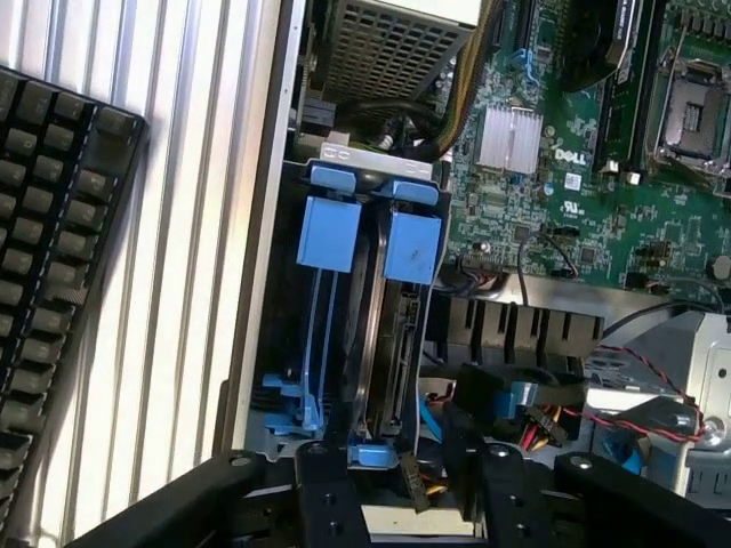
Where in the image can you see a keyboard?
(57, 252)

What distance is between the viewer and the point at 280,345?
0.700 ft

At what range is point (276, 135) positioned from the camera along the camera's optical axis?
15.3 cm

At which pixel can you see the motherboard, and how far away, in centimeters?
(594, 193), 34.5 centimeters

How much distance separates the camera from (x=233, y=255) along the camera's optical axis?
0.32 metres

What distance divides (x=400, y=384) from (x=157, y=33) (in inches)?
11.38

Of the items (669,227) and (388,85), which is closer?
(388,85)

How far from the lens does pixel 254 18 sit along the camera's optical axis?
31.6cm

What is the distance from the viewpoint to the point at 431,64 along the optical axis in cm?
20.2

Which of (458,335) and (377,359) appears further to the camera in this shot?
(458,335)

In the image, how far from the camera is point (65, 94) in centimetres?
26.4

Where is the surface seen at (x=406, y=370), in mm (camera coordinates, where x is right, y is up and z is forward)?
(17, -38, 187)

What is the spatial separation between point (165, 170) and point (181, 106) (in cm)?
4.6

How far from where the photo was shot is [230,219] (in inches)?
12.64

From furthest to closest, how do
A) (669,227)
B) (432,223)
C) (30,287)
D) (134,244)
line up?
(669,227) → (134,244) → (30,287) → (432,223)

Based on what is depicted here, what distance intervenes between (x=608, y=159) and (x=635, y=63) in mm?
68

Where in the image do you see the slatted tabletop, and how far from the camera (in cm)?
[183, 230], 31.6 cm

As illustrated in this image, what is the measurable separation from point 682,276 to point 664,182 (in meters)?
0.08

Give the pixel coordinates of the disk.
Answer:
[394, 341]

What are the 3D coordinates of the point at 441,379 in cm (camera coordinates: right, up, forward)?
(4.1, -5.3, 23.8)

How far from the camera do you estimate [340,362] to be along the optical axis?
0.702 feet
